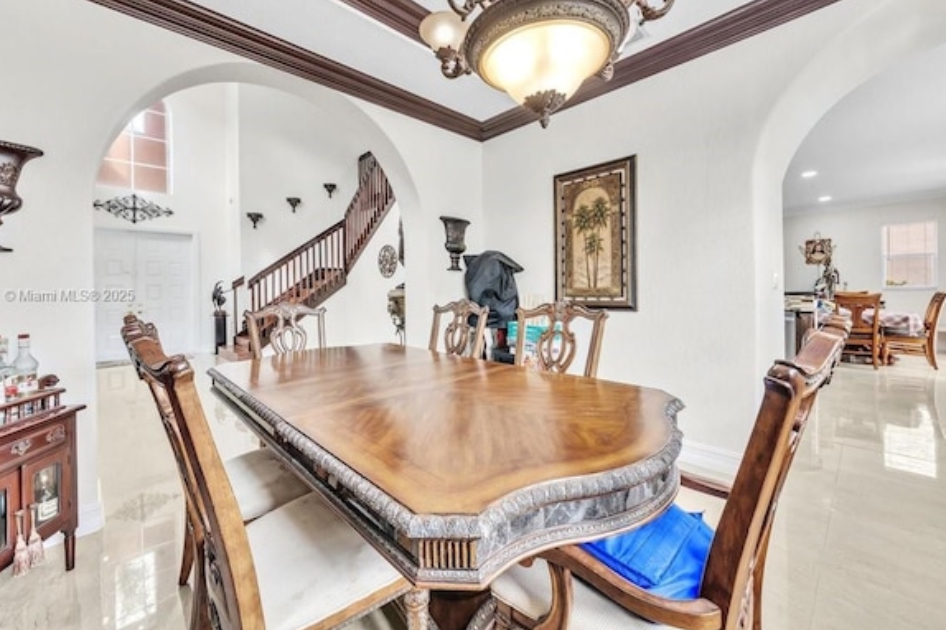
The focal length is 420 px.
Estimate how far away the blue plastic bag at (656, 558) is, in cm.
87.7
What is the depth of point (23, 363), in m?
1.725
